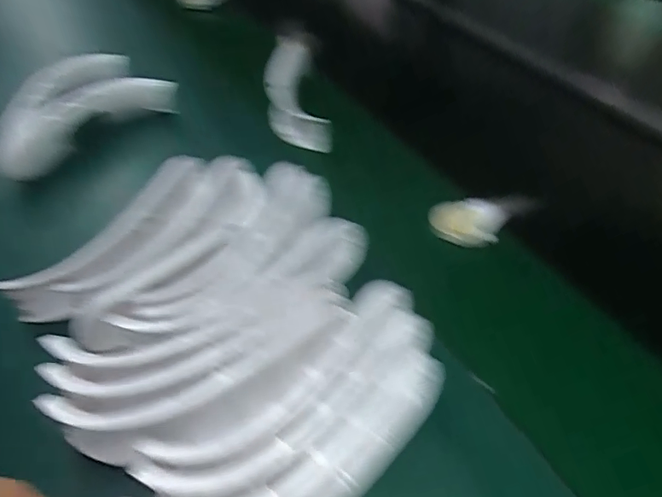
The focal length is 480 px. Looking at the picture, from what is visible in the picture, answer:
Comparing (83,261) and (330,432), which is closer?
(330,432)

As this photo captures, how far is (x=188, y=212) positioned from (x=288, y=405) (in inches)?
8.24

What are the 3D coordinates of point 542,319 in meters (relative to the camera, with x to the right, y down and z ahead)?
(0.195, 0.065, 0.438)

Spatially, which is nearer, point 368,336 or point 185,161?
point 368,336

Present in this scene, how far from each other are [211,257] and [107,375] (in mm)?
109

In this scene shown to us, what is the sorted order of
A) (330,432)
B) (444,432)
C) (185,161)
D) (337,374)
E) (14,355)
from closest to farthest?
1. (330,432)
2. (337,374)
3. (444,432)
4. (185,161)
5. (14,355)

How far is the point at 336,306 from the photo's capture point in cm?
34.1

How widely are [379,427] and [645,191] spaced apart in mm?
436

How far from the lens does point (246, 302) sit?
34.5 centimetres

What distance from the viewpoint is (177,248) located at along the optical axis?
1.276 ft

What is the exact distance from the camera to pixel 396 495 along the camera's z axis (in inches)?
15.31

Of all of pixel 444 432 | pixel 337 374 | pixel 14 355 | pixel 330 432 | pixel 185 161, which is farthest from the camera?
pixel 14 355

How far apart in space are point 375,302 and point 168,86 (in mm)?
422

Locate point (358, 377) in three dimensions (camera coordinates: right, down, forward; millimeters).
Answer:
(17, 80, 300)

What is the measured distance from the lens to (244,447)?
273 millimetres

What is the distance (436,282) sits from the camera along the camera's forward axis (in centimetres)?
43.7

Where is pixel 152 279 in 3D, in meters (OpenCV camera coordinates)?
(-0.133, 0.023, 0.364)

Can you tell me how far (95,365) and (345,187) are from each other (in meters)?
0.370

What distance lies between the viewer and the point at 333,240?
38.7 cm

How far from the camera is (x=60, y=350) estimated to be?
1.078ft

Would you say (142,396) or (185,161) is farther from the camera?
(185,161)

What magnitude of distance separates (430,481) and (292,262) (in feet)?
0.686

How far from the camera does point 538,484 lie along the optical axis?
14.62 inches
